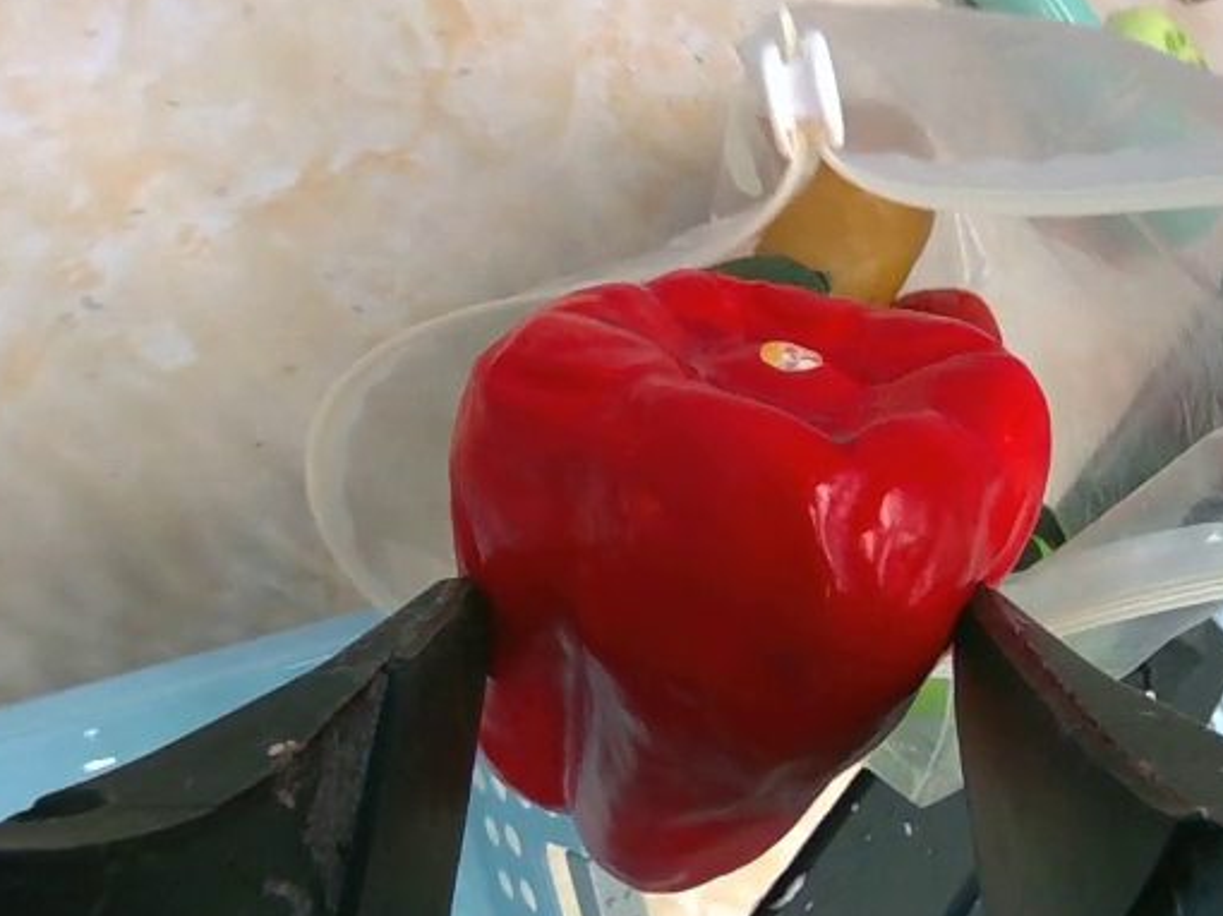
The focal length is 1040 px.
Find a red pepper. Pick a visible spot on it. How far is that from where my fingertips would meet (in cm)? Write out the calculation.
Where the fingertips would meet: pixel (714, 617), depth ~ 14.9 cm
Red pepper: pixel (751, 452), depth ~ 10.5 cm
Forward = object depth - fingertip depth = 10.5 - 14.9 = -4.4 cm
Right of the fingertips ~ 0.4 cm
Down from the fingertips ~ -2.2 cm
Distance = sqrt(forward**2 + right**2 + down**2) = sqrt((-4.4)**2 + 0.4**2 + (-2.2)**2) = 4.9 cm
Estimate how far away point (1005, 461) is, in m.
0.12
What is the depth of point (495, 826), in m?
0.28
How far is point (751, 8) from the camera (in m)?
0.38
